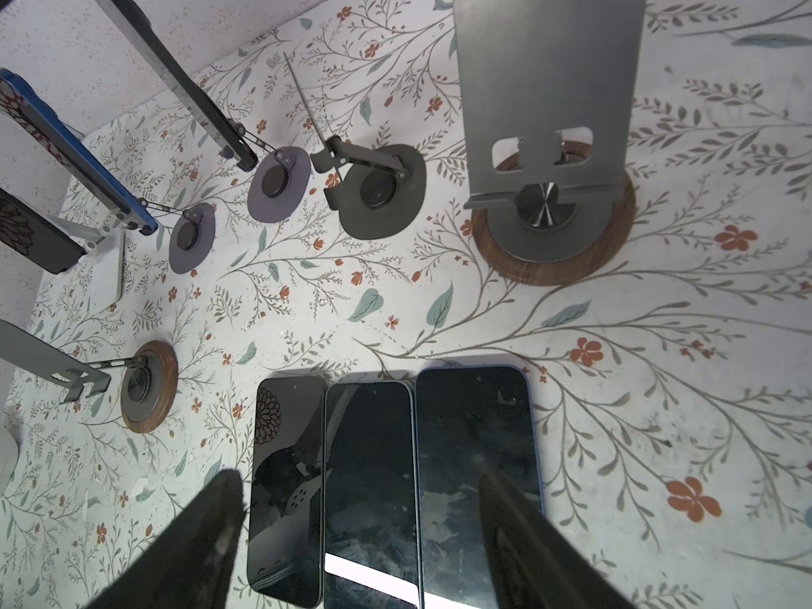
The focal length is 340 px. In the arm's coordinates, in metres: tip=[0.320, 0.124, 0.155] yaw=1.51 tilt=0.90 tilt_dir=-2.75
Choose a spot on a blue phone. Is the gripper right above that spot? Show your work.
Blue phone: pixel (72, 153)
Going straight down, the gripper lands at: (469, 454)
Gap right in the picture ≈ -0.283 m
Gap up in the picture ≈ 0.216 m
Picture right, in the arm's axes = (cos(yaw), sin(yaw)) = (cos(1.51), sin(1.51)) = (0.061, 0.998)
Picture up, in the arm's axes = (-sin(yaw), cos(yaw)) = (-0.998, 0.061)
Move = gap right · picture right + gap up · picture up = -0.283 · (0.061, 0.998) + 0.216 · (-0.998, 0.061) = (-0.233, -0.269) m
Goal = tip + move = (0.320, 0.124) + (-0.233, -0.269) = (0.087, -0.145) m
Distance to move = √((-0.233)² + (-0.269)²) = 0.356 m
Lined up (within 0.02 m)? 0.356 ≥ 0.02, so no
